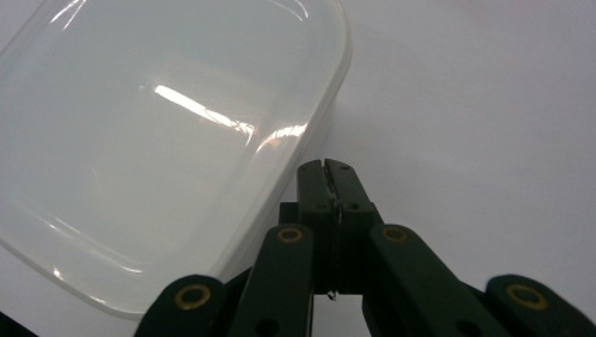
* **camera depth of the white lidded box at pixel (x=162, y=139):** 16.9 centimeters
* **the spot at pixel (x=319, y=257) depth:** 7.9 centimeters
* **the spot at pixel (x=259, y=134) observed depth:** 16.4 centimeters
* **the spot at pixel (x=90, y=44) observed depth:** 18.7 centimeters
